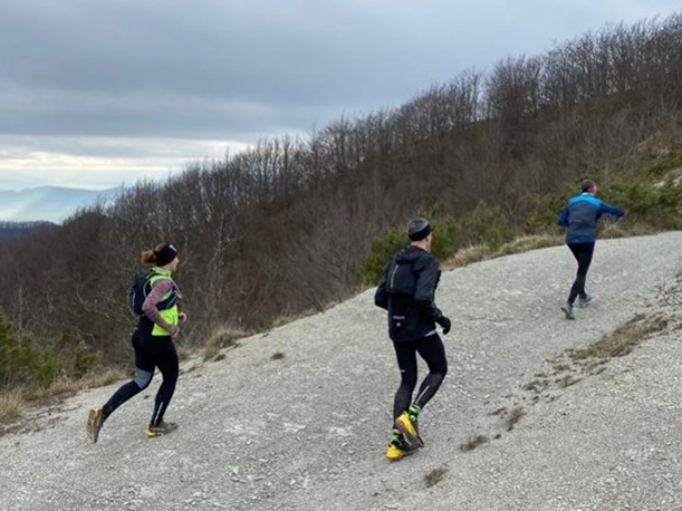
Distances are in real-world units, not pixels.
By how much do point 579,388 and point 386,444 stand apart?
207 cm

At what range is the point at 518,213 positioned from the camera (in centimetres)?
2582

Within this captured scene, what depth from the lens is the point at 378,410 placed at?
7337 mm

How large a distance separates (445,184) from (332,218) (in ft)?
57.6

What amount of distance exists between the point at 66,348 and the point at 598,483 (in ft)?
114

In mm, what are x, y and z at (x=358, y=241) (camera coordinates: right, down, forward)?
(1091, -851, 37350)

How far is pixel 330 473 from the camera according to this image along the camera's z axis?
19.6ft

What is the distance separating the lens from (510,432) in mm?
5824

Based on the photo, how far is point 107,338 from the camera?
33.3 m

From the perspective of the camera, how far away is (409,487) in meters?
5.19

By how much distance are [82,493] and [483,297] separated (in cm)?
742

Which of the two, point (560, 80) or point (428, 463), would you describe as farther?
point (560, 80)

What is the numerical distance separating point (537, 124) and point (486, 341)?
55101mm

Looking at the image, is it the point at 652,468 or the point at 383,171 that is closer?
the point at 652,468

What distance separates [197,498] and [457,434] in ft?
8.33

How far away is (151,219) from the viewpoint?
6203 centimetres

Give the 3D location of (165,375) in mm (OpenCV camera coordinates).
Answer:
(-1882, 1289, 6781)

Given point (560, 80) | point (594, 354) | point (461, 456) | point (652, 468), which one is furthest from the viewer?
point (560, 80)

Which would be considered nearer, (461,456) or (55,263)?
(461,456)

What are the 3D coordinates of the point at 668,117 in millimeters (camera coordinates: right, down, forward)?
(20558, -8665, 38128)

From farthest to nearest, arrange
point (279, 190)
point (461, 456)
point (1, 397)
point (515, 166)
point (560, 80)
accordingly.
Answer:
point (279, 190), point (560, 80), point (515, 166), point (1, 397), point (461, 456)

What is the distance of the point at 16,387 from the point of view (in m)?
11.3

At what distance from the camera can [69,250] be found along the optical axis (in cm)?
7342
